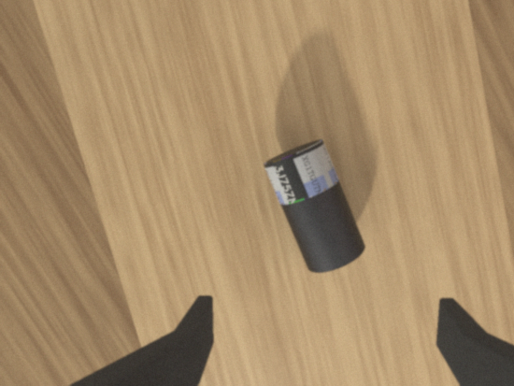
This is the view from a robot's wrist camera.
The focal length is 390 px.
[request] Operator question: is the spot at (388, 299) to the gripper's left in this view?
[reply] nope
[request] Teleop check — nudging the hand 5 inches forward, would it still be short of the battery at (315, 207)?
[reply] nope
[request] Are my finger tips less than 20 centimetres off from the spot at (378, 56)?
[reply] yep
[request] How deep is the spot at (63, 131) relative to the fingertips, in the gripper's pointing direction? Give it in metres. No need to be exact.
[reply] 0.11 metres
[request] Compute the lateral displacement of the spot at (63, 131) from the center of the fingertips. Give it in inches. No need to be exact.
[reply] 5 inches to the left
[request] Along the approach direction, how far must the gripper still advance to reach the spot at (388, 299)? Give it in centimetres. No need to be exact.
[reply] 10 centimetres
